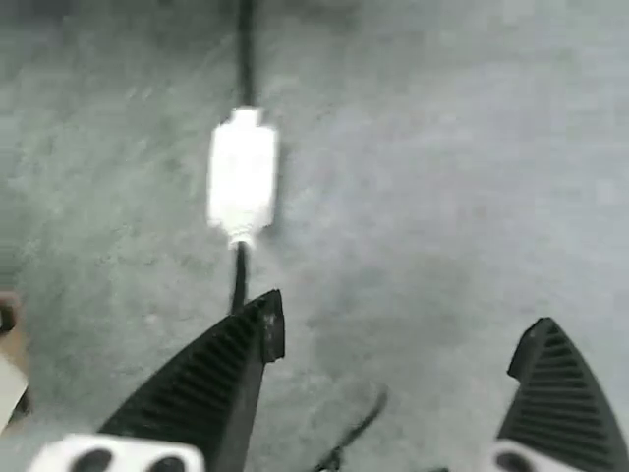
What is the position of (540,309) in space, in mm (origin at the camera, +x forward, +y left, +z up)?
(306, -149, -50)

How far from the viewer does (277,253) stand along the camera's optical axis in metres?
0.254

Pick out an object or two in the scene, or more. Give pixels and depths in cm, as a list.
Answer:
- connector [243,177]: 21.4 cm

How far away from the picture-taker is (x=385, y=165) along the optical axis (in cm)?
24.5

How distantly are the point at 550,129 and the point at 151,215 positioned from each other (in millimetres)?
226

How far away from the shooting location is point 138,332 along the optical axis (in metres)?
0.256

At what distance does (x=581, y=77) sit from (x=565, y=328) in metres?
0.173

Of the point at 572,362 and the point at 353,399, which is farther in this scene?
the point at 353,399

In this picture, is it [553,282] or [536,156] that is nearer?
[536,156]

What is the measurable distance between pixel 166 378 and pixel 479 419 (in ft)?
1.007

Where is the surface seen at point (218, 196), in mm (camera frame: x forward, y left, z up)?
(215, 51, 19)

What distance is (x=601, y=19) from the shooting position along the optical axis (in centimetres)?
23.2

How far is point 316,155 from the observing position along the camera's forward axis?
23.6 cm

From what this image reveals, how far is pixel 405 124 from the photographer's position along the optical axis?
9.34 inches

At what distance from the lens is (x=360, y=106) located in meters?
0.229

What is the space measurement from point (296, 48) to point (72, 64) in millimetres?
102

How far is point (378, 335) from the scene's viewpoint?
0.289 meters
